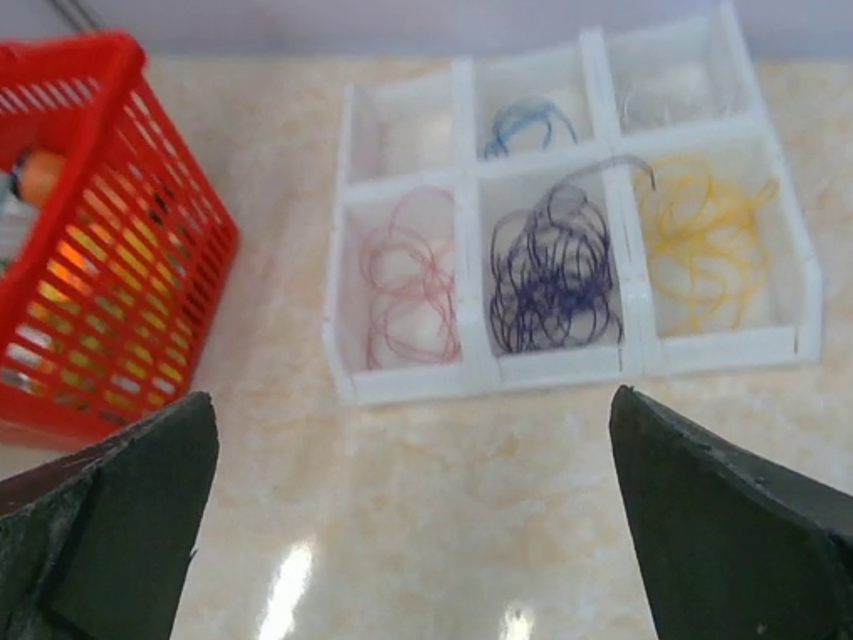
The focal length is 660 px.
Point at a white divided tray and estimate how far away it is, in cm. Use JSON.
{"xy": [645, 116], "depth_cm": 62.4}
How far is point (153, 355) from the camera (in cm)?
56.6
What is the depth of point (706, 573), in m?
0.10
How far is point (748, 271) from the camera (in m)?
0.53
